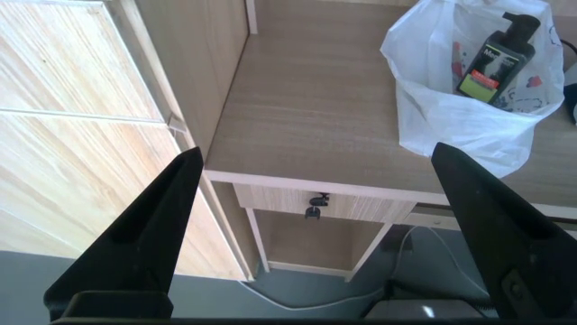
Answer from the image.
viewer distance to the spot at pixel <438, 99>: 36.7 centimetres
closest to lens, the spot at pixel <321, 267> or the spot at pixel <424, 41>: the spot at pixel <424, 41>
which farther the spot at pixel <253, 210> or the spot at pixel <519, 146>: the spot at pixel <253, 210>
